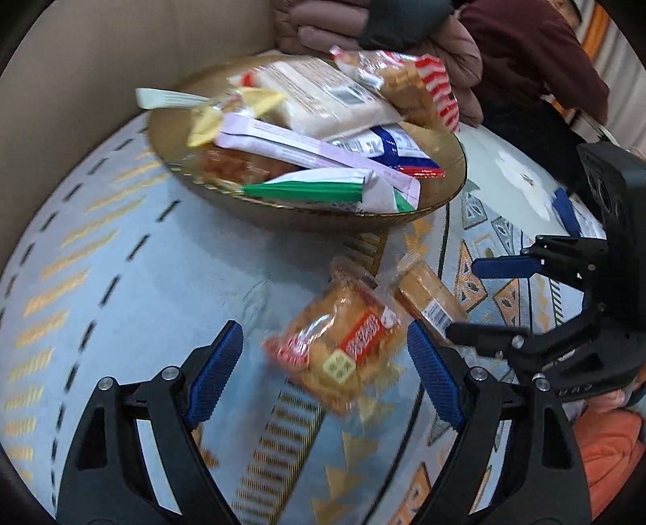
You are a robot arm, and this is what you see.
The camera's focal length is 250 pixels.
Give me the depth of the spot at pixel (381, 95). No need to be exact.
That's 7in.

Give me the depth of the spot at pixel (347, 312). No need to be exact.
That's 6in.

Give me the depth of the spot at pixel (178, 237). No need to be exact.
That's 6in.

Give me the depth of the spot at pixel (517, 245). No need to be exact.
That's 9in.

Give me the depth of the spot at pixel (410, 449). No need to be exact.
That's 5in.

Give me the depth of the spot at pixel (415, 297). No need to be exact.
That's 7in.

